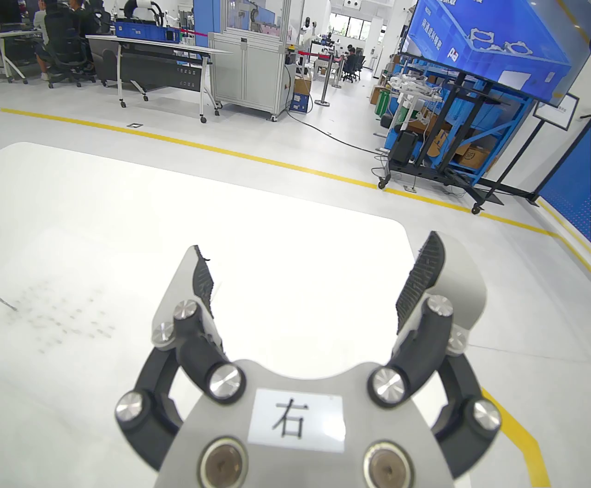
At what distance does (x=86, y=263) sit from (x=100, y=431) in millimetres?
226

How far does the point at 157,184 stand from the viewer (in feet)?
1.509

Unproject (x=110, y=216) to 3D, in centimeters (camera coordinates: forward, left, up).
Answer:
(37.5, 34.4, 3.4)

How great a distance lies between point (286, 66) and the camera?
2882 millimetres

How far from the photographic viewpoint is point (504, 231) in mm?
1968

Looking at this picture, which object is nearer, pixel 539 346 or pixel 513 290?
pixel 539 346

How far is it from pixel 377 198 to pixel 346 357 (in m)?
1.882

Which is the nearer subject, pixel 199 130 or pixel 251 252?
pixel 251 252

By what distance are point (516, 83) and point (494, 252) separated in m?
1.301

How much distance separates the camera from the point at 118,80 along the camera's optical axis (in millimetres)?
2413

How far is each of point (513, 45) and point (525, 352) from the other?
2.031m

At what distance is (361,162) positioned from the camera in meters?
2.492

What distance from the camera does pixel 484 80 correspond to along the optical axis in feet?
5.177

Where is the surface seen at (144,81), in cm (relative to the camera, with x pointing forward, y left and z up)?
(256.8, 197.2, 192.4)

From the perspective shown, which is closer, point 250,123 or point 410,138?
point 410,138

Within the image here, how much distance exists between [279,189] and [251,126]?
53.76 inches

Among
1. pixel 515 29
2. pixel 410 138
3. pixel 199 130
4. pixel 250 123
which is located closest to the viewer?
pixel 515 29

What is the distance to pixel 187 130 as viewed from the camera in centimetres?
232.4

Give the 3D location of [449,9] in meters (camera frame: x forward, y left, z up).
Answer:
(1.362, -0.999, 1.534)

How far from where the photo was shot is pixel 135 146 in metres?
1.911

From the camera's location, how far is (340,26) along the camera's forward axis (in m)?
5.317

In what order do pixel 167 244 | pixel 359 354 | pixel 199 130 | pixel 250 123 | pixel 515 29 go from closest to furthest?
pixel 359 354 < pixel 167 244 < pixel 515 29 < pixel 199 130 < pixel 250 123

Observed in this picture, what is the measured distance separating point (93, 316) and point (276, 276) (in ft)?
0.814
